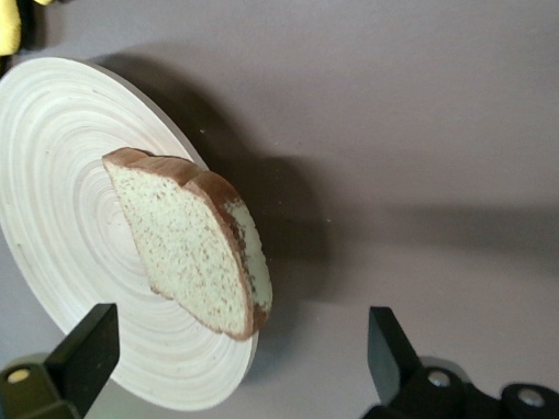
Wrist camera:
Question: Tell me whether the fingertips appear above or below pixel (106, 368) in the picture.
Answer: above

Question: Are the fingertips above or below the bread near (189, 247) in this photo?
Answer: below

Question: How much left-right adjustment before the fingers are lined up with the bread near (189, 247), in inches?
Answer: 1.5 left

